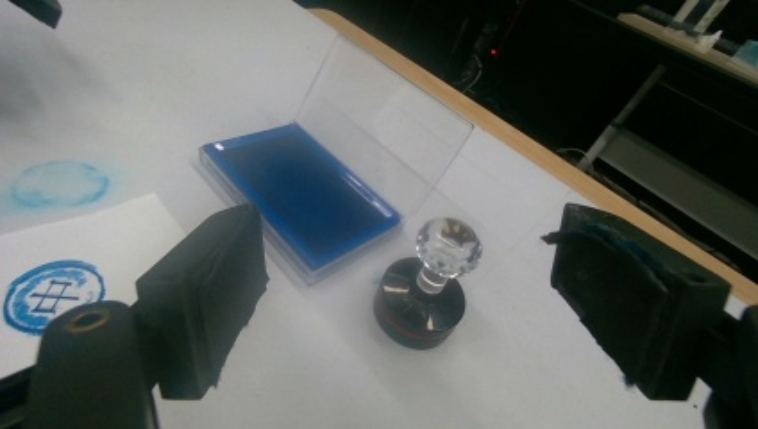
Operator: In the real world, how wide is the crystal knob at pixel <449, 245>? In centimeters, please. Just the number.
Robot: 3.1
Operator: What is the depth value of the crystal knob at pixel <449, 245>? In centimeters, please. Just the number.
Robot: 19.7
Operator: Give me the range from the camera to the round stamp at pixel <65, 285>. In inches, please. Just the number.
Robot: 7.9
